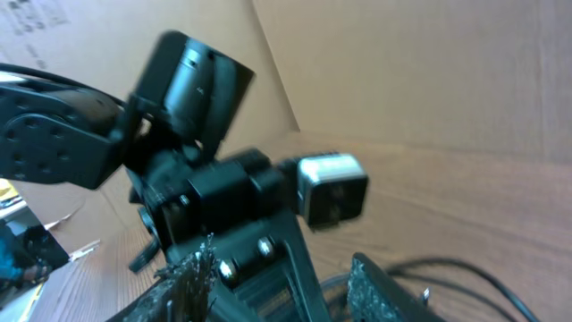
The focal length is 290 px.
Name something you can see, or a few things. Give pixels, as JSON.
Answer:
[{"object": "cable", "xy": [465, 267]}]

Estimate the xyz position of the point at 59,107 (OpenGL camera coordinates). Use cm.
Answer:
(-13.7, 3.2, -17.6)

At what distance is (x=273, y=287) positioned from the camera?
0.443ft

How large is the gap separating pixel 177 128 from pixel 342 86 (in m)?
0.566

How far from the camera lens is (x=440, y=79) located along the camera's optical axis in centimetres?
48.3

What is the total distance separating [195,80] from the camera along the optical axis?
0.188 metres

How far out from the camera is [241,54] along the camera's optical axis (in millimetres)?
925

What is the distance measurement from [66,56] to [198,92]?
73.8 centimetres

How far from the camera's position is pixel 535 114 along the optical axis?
394mm

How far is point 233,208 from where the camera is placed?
0.477 ft

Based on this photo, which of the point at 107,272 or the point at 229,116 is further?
the point at 107,272

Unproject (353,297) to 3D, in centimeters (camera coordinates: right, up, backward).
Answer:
(2.1, -4.2, -8.8)

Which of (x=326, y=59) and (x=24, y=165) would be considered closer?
(x=24, y=165)

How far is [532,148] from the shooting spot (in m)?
0.416

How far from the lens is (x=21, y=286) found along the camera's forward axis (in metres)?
2.731

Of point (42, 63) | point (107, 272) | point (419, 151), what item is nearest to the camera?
point (419, 151)

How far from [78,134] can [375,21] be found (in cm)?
52.2

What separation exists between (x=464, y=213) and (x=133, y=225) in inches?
31.62
